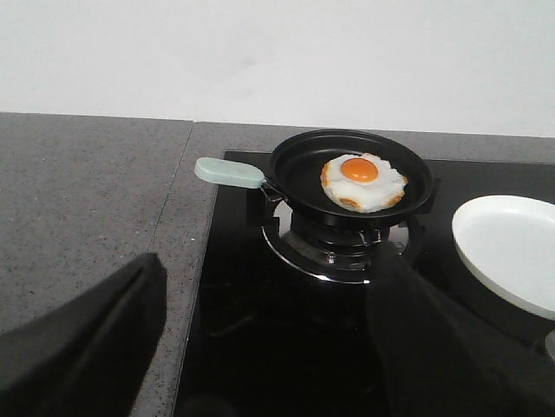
Prompt: Depth ordering question: the black frying pan @ (349, 179) in front of the surface at (230, 62) relative to the camera?
A) No
B) Yes
Response: B

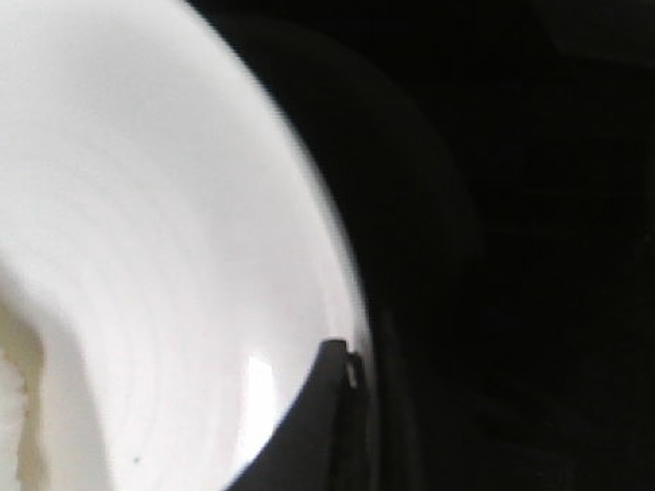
Prompt: Depth ordering question: the surface at (331, 321) in front of the surface at (10, 113) relative to the camera?
A) No
B) Yes
Response: B

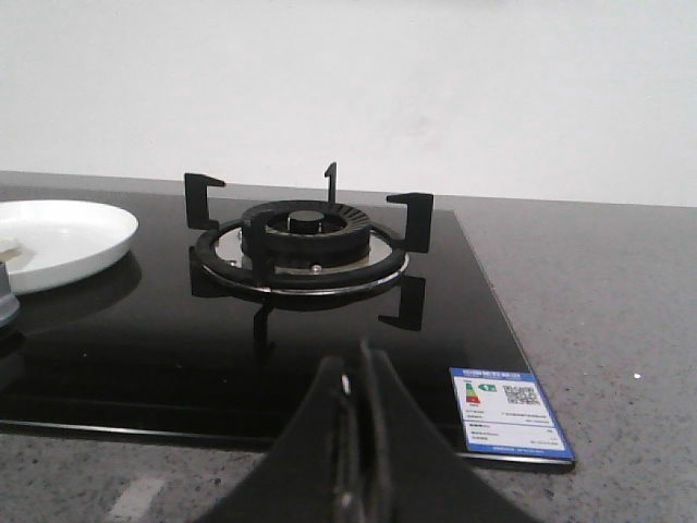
Prompt: Depth ordering question: the surface at (616, 486) in front of the blue energy label @ (506, 412) relative to the camera?
A) No
B) Yes
Response: B

